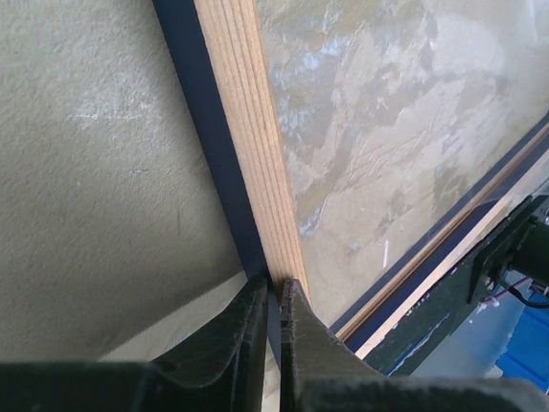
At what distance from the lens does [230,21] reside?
0.314 feet

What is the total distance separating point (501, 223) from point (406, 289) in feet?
0.600

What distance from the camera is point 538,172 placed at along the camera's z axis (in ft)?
1.297

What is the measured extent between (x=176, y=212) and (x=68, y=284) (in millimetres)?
34

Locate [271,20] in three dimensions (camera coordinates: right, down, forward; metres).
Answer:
(-0.001, -0.053, 0.119)

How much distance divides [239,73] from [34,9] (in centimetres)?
4.3

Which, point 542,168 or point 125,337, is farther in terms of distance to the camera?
point 542,168

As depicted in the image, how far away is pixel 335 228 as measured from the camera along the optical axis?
189mm

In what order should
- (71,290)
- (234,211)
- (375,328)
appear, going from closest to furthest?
(71,290), (234,211), (375,328)

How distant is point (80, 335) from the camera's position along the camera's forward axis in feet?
0.393

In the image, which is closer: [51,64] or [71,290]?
[51,64]

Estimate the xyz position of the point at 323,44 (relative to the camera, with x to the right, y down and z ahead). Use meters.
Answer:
(0.016, -0.053, 0.136)

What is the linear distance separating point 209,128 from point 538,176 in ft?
1.331

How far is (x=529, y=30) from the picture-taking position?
0.797 ft

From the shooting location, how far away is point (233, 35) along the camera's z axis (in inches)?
3.85

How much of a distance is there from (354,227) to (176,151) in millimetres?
110

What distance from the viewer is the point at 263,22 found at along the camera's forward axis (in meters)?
0.118

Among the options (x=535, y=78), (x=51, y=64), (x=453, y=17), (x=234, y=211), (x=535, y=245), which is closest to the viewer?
(x=51, y=64)

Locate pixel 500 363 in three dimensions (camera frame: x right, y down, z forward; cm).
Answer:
(50.9, 35.4, 88.2)

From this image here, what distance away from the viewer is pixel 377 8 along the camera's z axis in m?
0.146

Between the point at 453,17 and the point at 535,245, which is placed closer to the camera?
the point at 453,17

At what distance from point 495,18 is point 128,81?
196 mm

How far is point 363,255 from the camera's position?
21.9 cm
